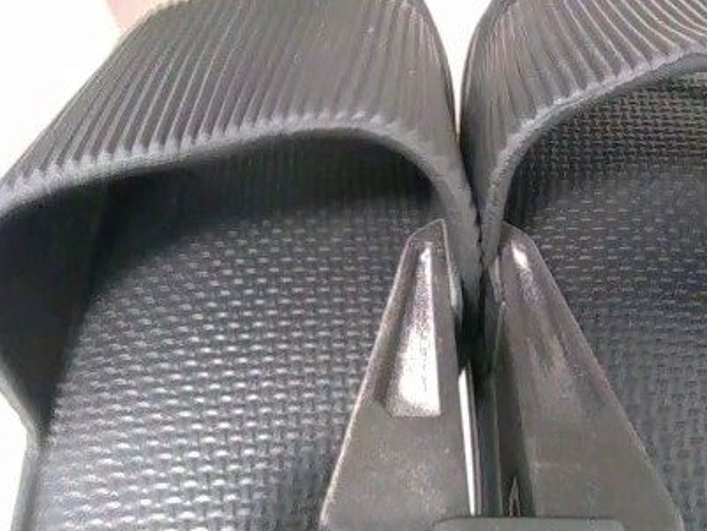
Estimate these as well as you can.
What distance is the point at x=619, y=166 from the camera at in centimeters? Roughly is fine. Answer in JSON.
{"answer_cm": 14}

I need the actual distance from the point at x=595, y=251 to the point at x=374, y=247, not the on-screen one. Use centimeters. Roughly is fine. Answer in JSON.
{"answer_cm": 5}

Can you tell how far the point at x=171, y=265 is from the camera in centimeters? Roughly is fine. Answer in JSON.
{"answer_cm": 16}

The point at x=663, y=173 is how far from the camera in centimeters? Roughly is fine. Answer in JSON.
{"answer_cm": 14}

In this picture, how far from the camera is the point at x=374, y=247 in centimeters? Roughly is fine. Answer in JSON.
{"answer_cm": 15}

